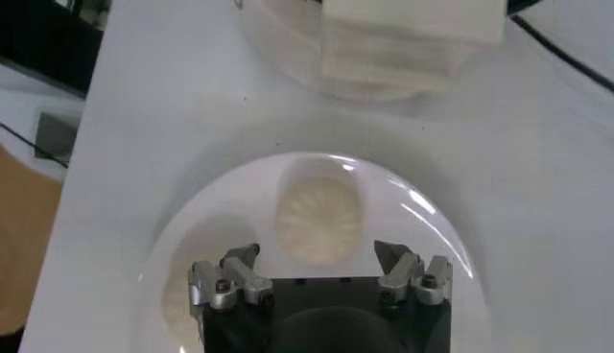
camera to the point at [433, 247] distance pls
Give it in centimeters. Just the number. 29.7
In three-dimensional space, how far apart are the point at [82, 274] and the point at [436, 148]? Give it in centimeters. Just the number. 37.1
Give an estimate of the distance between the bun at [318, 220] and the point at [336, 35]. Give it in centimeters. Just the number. 18.5
